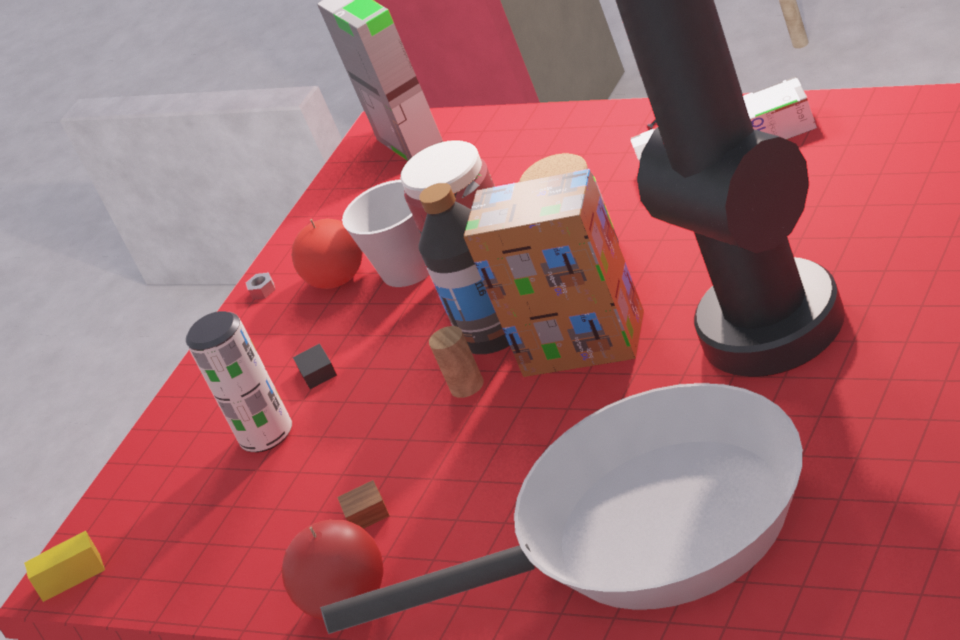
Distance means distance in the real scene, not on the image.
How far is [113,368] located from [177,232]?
255mm

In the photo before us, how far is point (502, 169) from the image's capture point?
240.0cm

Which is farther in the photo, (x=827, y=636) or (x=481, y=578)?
(x=481, y=578)

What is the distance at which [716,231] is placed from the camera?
1904 millimetres

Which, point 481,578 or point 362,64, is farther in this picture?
point 362,64

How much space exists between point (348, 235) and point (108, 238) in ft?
6.673

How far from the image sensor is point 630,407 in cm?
195.5

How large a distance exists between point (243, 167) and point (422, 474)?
1796mm

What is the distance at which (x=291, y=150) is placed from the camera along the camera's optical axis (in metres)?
3.694

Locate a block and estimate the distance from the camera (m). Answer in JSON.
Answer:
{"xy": [64, 566], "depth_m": 2.077}

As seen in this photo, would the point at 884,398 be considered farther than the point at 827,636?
Yes

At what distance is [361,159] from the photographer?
251.5 centimetres

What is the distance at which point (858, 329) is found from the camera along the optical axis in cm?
199.7

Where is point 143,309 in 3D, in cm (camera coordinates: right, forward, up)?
(-58.3, 402.1, 1.8)

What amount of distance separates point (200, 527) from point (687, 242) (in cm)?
52.6

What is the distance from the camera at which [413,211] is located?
2.183 meters

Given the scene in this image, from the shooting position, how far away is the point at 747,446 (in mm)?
1915

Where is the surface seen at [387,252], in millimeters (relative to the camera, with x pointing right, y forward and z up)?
(-90, 2256, 66)
